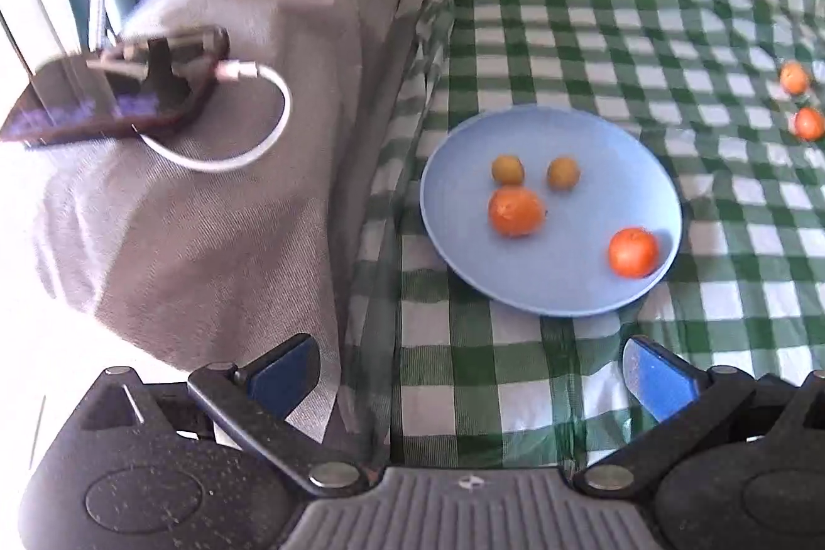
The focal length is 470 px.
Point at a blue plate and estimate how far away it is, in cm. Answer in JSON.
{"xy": [464, 159], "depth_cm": 36.7}
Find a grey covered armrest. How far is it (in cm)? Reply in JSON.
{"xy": [250, 134], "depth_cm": 20.9}
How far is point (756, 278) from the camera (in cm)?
32.8
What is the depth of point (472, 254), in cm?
32.1
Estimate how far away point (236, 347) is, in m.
0.195
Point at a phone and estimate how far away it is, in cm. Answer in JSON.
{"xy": [112, 96], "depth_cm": 18.5}
